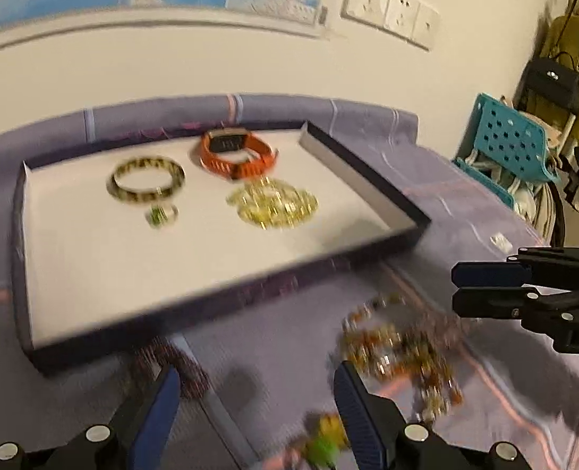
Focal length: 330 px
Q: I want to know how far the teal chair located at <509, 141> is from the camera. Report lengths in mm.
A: 727mm from the camera.
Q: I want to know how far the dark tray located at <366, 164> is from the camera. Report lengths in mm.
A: 316mm from the camera.
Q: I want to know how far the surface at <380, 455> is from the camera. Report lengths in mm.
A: 65mm from the camera.
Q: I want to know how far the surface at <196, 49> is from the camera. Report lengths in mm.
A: 319mm from the camera.
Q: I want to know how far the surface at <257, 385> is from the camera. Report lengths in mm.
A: 148mm from the camera.
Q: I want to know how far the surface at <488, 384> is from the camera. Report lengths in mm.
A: 180mm from the camera.
